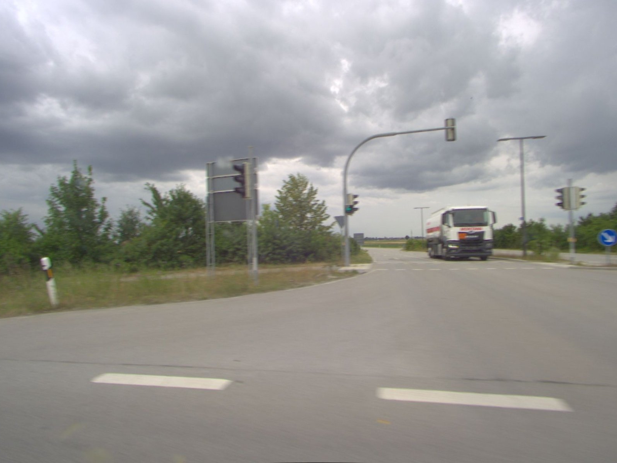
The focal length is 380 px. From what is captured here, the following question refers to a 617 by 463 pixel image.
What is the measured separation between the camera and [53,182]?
58.7 feet

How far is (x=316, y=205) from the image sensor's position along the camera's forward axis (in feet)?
79.8

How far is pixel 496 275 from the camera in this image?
41.2ft

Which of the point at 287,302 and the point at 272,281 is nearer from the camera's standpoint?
the point at 287,302

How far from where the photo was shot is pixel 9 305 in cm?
817

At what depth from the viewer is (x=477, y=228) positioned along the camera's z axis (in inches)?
810

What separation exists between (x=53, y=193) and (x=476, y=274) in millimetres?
18767

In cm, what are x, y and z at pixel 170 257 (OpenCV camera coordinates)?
(-704, 131, 1943)

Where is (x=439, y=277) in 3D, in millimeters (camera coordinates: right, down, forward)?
(4372, 1459, 12510)

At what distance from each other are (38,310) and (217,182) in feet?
21.7

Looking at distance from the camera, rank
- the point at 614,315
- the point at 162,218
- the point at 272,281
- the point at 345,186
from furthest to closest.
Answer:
1. the point at 162,218
2. the point at 345,186
3. the point at 272,281
4. the point at 614,315

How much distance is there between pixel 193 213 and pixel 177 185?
1727 mm

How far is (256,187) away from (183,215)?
31.7 ft

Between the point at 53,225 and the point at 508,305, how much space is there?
19628 mm

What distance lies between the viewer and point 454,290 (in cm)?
932

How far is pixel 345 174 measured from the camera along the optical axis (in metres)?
17.9

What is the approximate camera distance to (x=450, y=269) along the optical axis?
50.3 ft

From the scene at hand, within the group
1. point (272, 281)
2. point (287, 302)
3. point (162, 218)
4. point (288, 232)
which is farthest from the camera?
point (288, 232)

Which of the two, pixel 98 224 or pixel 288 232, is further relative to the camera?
pixel 288 232

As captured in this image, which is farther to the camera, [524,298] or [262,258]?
[262,258]

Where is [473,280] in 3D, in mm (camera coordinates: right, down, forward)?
(5023, 1423, 11396)

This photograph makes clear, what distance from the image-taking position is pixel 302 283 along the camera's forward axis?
11.5 meters

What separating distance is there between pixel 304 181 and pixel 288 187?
1.09 meters
